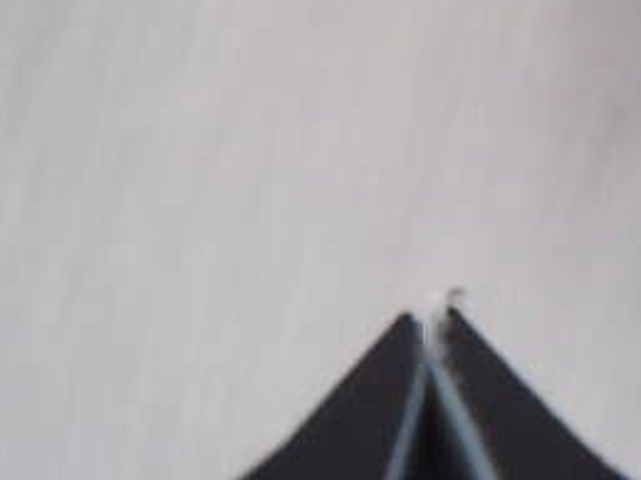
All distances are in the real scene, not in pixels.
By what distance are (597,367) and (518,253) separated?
50mm

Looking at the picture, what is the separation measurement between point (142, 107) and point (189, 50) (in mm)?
25

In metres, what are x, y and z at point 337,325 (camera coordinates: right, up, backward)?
(0.006, -0.029, -0.386)

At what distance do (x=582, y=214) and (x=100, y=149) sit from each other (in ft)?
0.556

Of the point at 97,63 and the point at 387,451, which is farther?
the point at 97,63

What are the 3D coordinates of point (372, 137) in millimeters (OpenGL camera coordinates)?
(18, 36, -388)

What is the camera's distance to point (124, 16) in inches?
14.87

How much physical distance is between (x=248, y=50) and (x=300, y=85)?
0.070 ft

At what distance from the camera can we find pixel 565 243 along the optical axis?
39.6cm

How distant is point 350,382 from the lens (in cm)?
11.1

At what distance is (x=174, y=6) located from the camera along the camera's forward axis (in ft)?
1.246

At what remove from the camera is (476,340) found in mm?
121

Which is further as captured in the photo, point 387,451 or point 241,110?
point 241,110

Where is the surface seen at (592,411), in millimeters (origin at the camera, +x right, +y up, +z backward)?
(96, -61, -396)

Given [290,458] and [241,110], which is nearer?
[290,458]

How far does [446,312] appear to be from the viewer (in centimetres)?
13.1

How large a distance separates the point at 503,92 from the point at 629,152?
52 mm

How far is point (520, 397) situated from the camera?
0.343ft

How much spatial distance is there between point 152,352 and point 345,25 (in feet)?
0.419

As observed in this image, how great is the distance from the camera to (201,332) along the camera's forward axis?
0.380 metres

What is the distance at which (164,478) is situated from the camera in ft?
1.239
